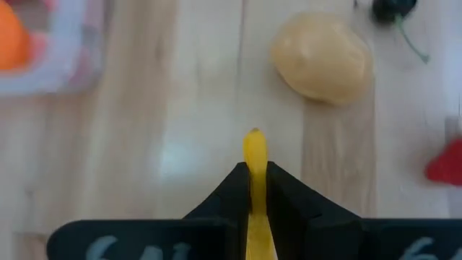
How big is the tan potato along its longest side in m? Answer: 0.057 m
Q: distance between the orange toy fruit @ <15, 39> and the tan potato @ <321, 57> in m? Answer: 0.161 m
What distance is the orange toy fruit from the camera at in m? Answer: 0.123 m
